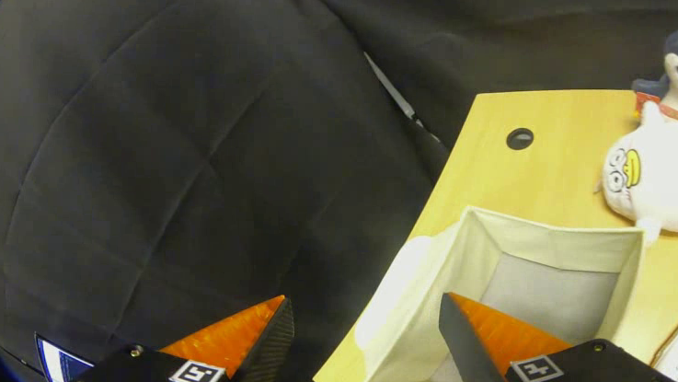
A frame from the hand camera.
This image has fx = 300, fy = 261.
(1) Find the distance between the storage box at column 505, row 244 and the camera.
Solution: 35.7 centimeters.
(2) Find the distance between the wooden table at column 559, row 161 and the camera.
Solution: 41.5 centimeters.
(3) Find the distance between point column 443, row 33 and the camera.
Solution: 60.7 centimeters.
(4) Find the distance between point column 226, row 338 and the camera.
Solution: 10.1 centimeters.
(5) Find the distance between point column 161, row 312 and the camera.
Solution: 64.3 centimeters.
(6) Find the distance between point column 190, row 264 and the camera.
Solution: 69.3 centimeters.
